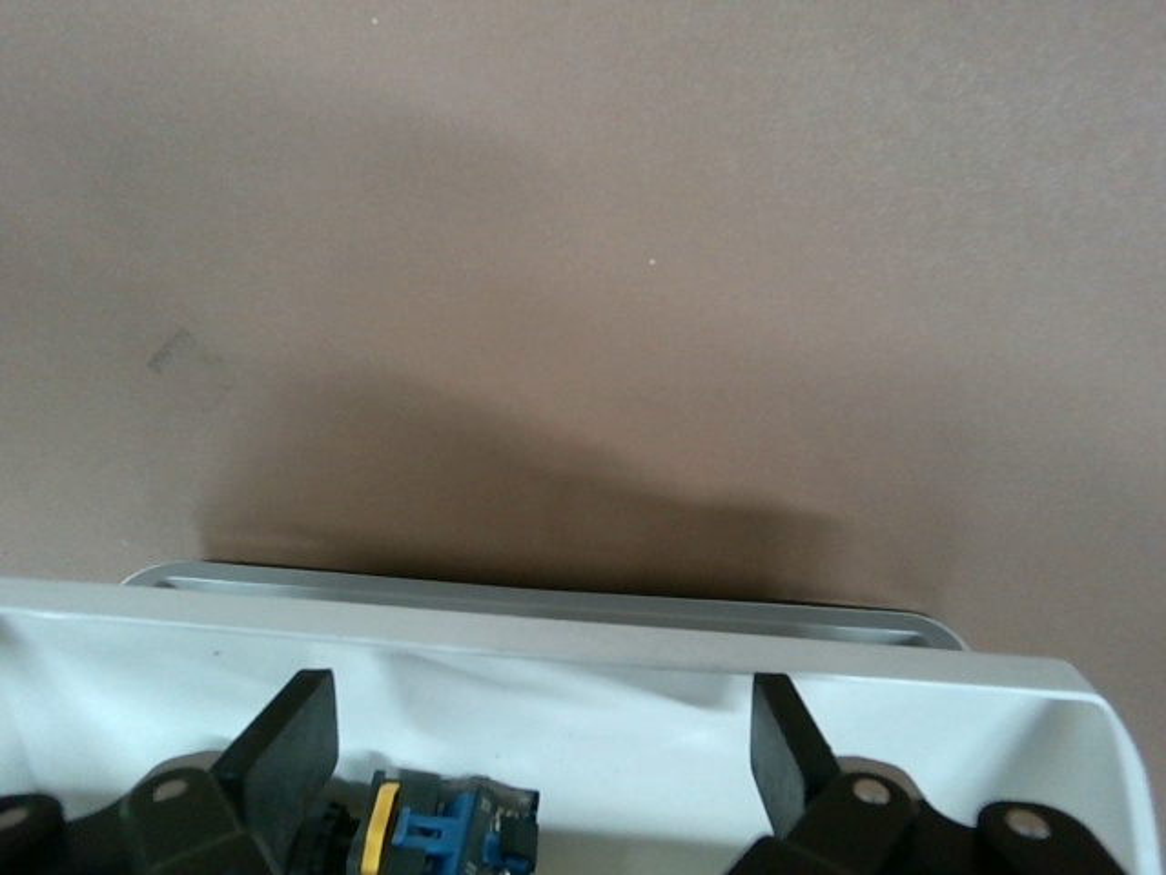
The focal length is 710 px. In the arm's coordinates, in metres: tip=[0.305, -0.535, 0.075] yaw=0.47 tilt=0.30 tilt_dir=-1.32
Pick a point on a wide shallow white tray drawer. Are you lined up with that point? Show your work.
Wide shallow white tray drawer: at (549, 684)
Spot straight below the gripper: (552, 663)
Gap right in the picture ≈ -0.001 m
Gap up in the picture ≈ -0.007 m
Picture right, in the arm's axes = (cos(yaw), sin(yaw)) = (cos(0.47), sin(0.47)) = (0.892, 0.453)
Picture up, in the arm's axes = (-sin(yaw), cos(yaw)) = (-0.453, 0.892)
Move = gap right × picture right + gap up × picture up = -0.001 × (0.892, 0.453) + (-0.007) × (-0.453, 0.892) = (0.002, -0.007) m
Target = tip + move = (0.305, -0.535) + (0.002, -0.007) = (0.307, -0.542) m
Distance to move = √(0.002² + (-0.007)²) = 0.007 m
Lined up (within 0.02 m)? 0.007 < 0.02, so yes
